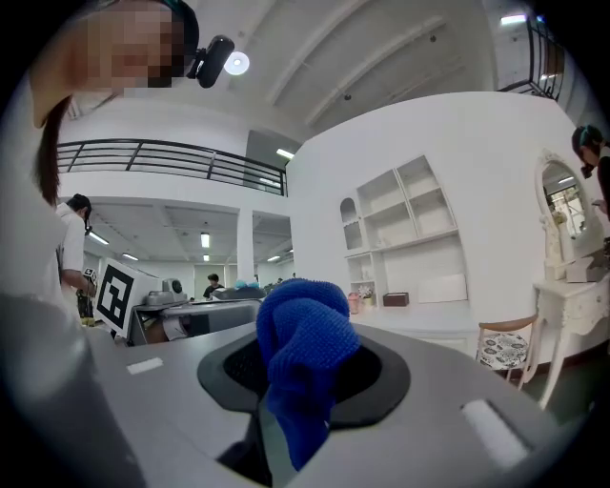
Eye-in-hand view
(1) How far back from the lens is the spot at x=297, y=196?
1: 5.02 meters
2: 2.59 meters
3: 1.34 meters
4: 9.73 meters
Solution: 2
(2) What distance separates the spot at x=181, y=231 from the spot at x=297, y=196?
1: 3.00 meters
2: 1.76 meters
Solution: 1
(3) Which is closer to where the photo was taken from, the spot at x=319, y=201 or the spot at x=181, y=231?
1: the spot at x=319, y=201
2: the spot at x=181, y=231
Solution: 1
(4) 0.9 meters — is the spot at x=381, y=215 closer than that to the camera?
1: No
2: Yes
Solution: 1
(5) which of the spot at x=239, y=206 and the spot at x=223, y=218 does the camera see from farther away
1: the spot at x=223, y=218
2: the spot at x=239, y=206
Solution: 1
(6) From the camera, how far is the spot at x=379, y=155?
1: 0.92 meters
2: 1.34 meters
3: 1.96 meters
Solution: 2
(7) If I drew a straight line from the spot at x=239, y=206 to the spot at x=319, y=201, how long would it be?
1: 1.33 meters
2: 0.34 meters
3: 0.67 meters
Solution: 1
